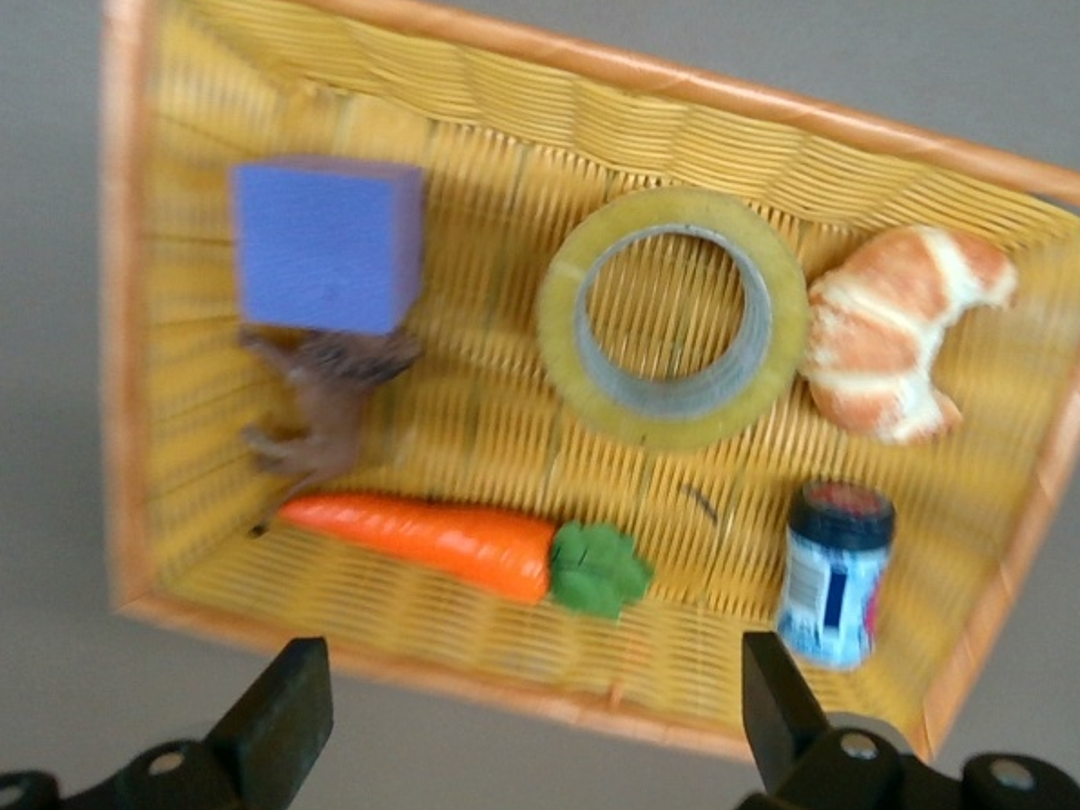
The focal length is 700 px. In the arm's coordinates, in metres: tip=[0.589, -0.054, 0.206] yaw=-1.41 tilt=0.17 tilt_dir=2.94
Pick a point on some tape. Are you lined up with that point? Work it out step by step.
Tape: pixel (562, 321)
Going straight down, the gripper lands at: (581, 402)
Gap right in the image ≈ -0.005 m
Gap up in the image ≈ 0.050 m
Image right, in the arm's axes = (cos(yaw), sin(yaw)) = (cos(-1.41), sin(-1.41)) = (0.160, -0.987)
Image up, in the arm's axes = (-sin(yaw), cos(yaw)) = (0.987, 0.160)
Move = gap right · image right + gap up · image up = -0.005 · (0.160, -0.987) + 0.050 · (0.987, 0.160) = (0.049, 0.013) m
Target = tip + move = (0.589, -0.054) + (0.049, 0.013) = (0.638, -0.041) m
Distance to move = √(0.049² + 0.013²) = 0.051 m
Lined up (within 0.02 m)? 0.051 ≥ 0.02, so no
